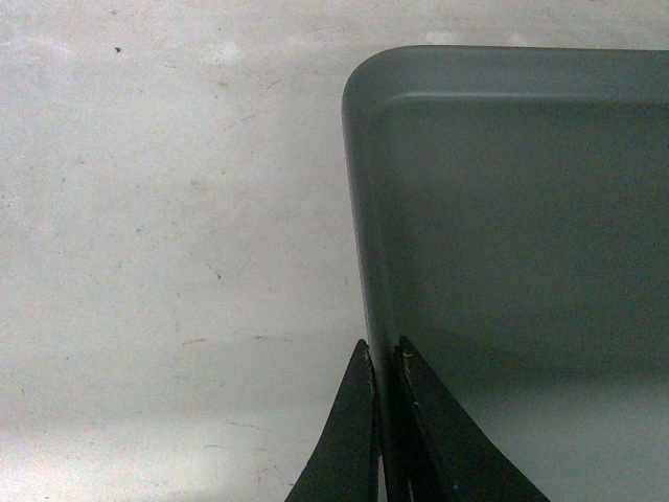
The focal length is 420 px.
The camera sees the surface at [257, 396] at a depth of 107 mm.
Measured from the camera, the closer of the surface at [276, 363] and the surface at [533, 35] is the surface at [276, 363].
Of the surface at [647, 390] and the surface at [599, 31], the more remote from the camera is the surface at [599, 31].
